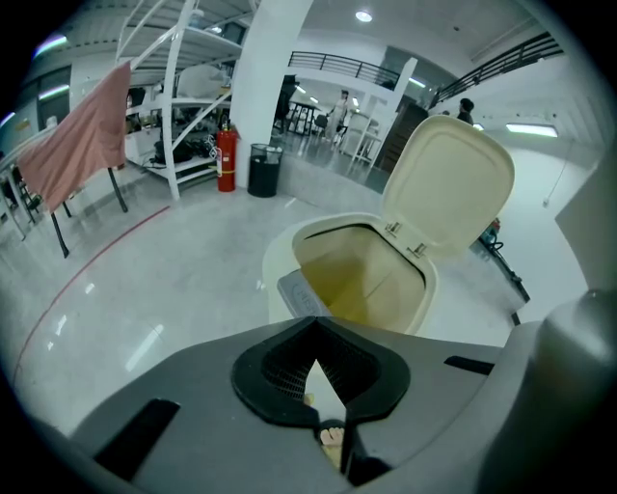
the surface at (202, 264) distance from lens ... 19.9 in
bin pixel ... (281, 260)
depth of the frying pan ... not in frame
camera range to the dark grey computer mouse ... no dark grey computer mouse in view
